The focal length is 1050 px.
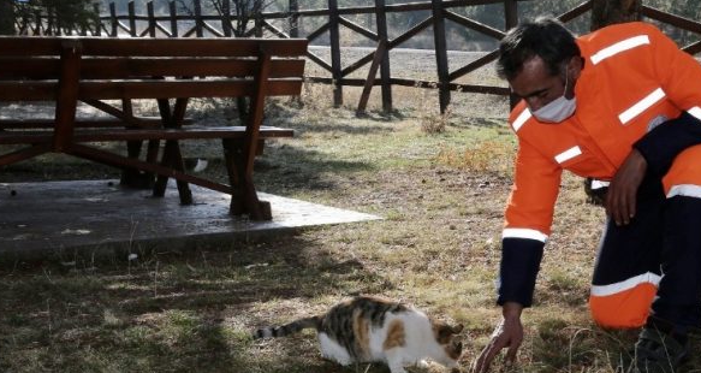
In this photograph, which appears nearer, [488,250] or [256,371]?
[256,371]

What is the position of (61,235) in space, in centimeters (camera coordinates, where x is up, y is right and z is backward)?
(-27, -159, -582)

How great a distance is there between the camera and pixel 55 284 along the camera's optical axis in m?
4.83

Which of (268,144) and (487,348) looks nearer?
(487,348)

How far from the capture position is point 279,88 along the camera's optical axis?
6461 millimetres

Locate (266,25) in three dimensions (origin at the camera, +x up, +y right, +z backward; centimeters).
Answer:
(300, -157, -1958)

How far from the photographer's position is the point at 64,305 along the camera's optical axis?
14.7 feet

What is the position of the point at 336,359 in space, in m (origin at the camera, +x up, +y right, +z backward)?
(-0.59, -0.05, -3.58)

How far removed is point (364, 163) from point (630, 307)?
5.82 meters

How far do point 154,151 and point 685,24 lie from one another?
5.97 m

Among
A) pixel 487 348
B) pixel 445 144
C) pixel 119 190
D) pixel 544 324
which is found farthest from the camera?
pixel 445 144

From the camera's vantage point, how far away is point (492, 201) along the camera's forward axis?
7133 millimetres

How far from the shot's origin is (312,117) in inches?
576

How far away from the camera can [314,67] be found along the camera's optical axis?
89.6ft

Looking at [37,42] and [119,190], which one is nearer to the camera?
[37,42]

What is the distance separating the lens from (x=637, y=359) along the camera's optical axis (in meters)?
3.27

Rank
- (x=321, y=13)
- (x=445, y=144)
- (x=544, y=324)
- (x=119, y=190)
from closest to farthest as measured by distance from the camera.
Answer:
(x=544, y=324) < (x=119, y=190) < (x=445, y=144) < (x=321, y=13)

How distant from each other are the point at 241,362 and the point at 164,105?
12.0 ft

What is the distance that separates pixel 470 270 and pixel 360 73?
23.2 metres

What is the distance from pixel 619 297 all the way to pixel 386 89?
12256 mm

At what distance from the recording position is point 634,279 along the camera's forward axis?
3856 mm

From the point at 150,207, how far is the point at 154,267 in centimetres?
158

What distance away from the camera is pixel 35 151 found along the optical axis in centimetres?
578
